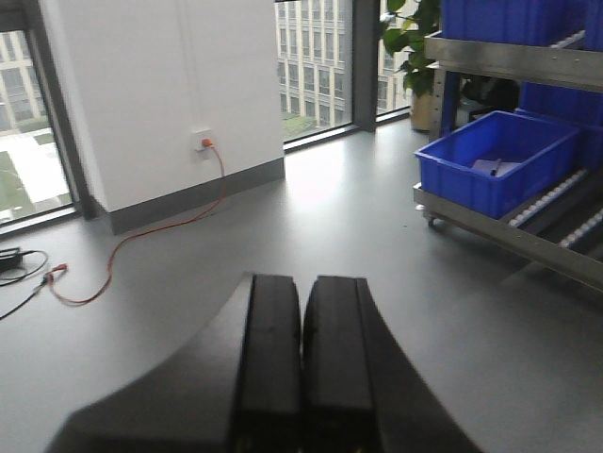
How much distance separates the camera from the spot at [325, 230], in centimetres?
193.9 centimetres.
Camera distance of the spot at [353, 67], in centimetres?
277.9 centimetres.
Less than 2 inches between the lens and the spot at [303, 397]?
Nope.
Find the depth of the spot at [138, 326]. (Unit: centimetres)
149.9 centimetres.
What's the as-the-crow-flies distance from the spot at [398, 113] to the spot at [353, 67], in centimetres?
45.0 centimetres.
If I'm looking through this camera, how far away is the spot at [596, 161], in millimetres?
1799 millimetres.
